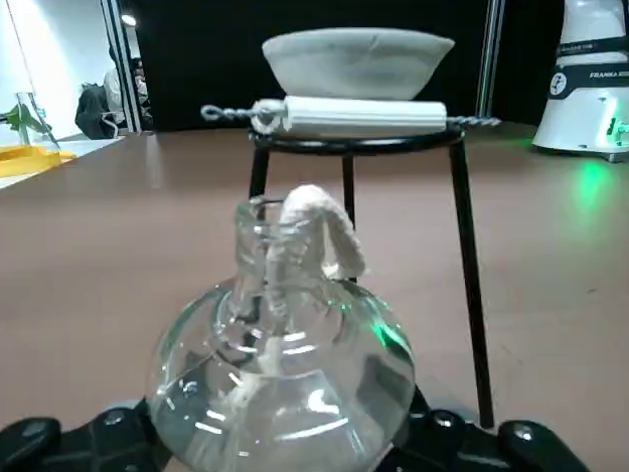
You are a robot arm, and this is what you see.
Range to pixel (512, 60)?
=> ~1166 mm.
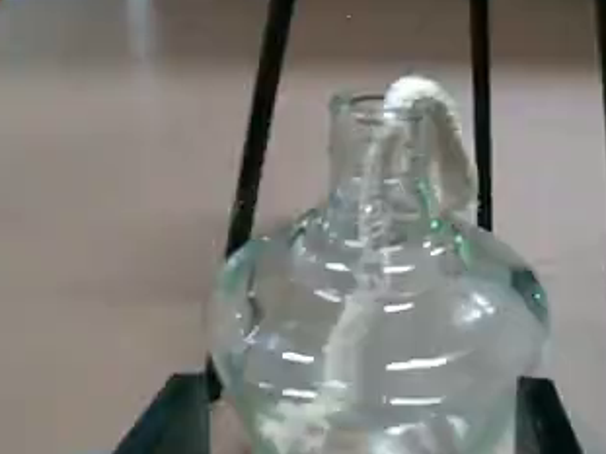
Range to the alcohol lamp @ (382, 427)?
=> ~153 mm.
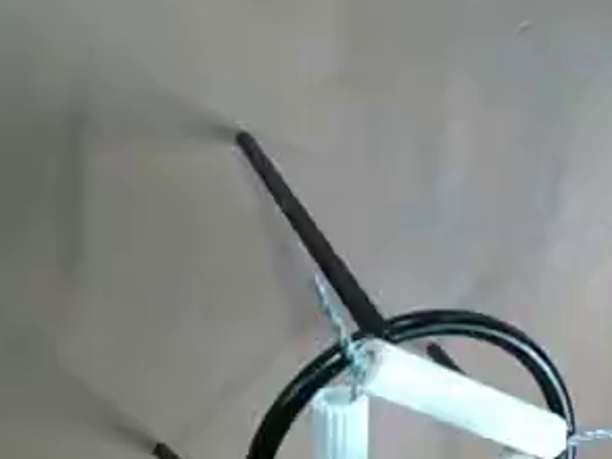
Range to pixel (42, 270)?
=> ~268 mm.
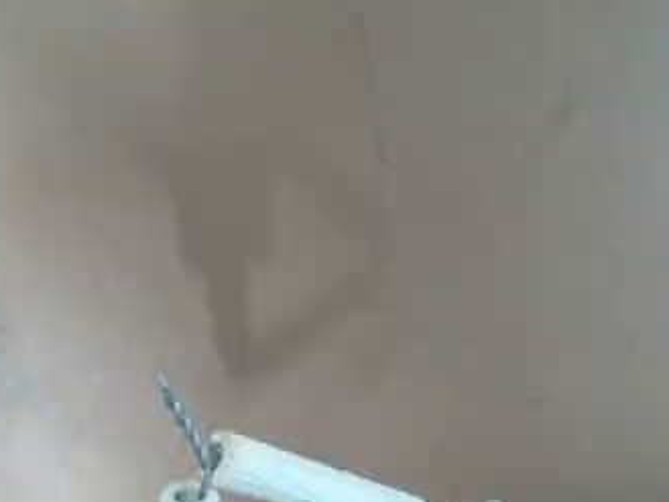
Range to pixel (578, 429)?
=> ~278 mm.
